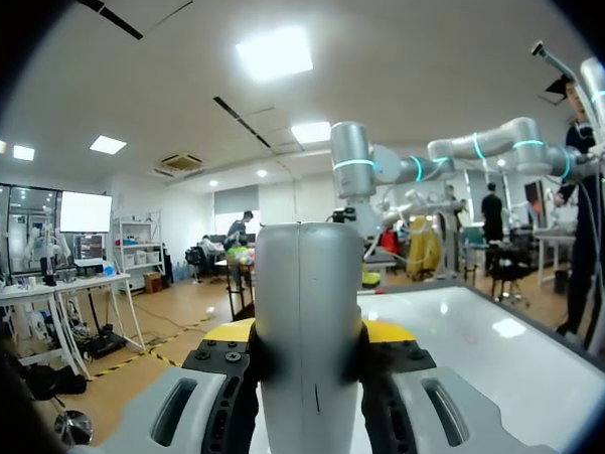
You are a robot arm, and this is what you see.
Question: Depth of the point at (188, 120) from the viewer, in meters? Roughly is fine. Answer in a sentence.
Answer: Seen from the camera, the point at (188, 120) lies at a depth of 2.4 m.

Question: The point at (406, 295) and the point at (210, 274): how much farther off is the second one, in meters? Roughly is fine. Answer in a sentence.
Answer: The depth of the point at (210, 274) minus the depth of the point at (406, 295) comes out to 4.2 m.

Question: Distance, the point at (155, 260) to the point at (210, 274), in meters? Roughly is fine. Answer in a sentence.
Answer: In the real scene, the point at (155, 260) and the point at (210, 274) are separated by 1.5 m, point to point.

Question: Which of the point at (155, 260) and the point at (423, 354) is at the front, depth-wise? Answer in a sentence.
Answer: In the comparison between the point at (155, 260) and the point at (423, 354), the closer to the camera is the point at (423, 354).

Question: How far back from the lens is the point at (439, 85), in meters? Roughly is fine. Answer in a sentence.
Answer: In camera coordinates, the point at (439, 85) has a depth of 1.7 m.

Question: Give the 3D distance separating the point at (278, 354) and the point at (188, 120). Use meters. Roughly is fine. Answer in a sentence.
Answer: As the crow flies, the point at (278, 354) to the point at (188, 120) is 3.1 m.

